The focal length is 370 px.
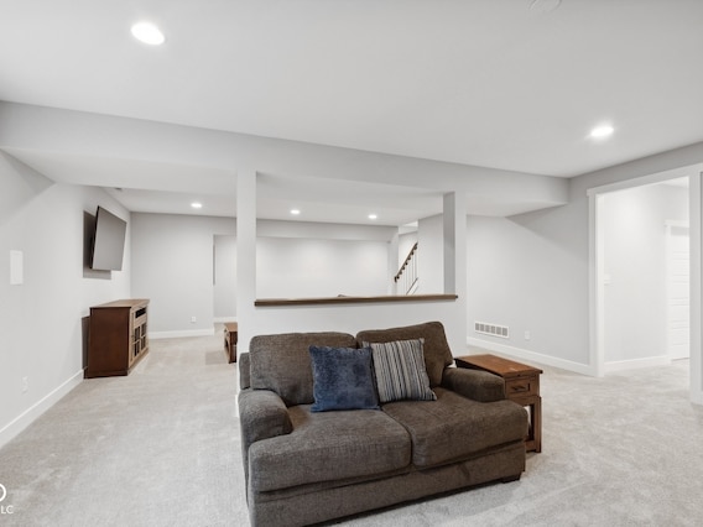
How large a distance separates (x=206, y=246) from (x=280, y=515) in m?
6.42

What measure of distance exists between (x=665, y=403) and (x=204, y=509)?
13.8ft

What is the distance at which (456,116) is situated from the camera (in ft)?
10.2

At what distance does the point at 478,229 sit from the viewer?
6578mm

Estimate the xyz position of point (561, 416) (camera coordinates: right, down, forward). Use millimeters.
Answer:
(1847, 1351, 3369)

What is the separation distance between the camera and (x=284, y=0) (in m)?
1.74

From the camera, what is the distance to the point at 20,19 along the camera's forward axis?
1805mm

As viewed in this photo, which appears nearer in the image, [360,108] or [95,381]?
[360,108]

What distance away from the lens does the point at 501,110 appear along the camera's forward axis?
2.99 metres

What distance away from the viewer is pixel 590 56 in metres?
2.25

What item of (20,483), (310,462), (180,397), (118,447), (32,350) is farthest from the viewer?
(180,397)

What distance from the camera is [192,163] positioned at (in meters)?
3.18

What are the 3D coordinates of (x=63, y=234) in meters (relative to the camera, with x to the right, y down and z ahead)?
(-3.03, -0.31, 3.79)

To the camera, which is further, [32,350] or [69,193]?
[69,193]

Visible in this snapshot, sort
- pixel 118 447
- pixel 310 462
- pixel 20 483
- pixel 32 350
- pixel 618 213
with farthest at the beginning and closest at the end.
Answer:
pixel 618 213
pixel 32 350
pixel 118 447
pixel 20 483
pixel 310 462

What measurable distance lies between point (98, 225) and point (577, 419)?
5.50 m

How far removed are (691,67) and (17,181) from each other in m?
4.88

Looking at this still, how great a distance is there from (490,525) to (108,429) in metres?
2.87

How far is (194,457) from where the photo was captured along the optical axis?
2.54m

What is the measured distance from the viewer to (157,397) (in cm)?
373

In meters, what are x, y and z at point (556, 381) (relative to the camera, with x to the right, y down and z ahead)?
(2.38, 1.38, 4.44)

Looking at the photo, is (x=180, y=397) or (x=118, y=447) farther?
(x=180, y=397)

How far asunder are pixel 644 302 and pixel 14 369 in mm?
7011
